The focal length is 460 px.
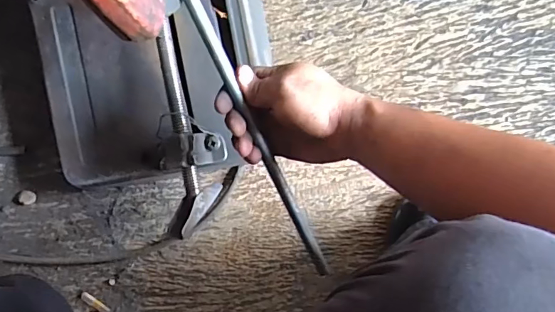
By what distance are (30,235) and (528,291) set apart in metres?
0.622

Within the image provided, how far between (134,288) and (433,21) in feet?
1.660

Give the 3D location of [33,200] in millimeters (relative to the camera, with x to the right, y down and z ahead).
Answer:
(-319, 59, 605)

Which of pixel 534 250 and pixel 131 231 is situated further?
pixel 131 231

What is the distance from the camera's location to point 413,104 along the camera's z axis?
1.833ft

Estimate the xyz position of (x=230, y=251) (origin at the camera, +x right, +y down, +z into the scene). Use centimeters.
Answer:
(-6.0, 12.4, 58.7)

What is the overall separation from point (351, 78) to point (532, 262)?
427 millimetres

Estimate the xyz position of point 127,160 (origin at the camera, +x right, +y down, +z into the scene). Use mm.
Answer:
(-172, 6, 528)

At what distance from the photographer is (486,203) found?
11.20 inches

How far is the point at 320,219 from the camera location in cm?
57.5

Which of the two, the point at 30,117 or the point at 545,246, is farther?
the point at 30,117

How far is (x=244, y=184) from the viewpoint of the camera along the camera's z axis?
0.582 meters

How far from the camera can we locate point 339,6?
1.859 ft

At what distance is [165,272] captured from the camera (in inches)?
23.45

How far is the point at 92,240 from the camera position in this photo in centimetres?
60.5

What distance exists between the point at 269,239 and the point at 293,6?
293mm

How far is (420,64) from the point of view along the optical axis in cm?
55.8

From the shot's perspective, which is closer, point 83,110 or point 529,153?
point 529,153

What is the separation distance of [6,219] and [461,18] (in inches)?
25.04

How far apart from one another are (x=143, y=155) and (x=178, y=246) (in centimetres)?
13.8

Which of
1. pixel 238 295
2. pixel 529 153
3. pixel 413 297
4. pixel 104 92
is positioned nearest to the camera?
pixel 413 297

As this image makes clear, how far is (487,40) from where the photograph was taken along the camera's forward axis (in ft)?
1.801

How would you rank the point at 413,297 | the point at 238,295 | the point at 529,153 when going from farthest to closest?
the point at 238,295 → the point at 529,153 → the point at 413,297
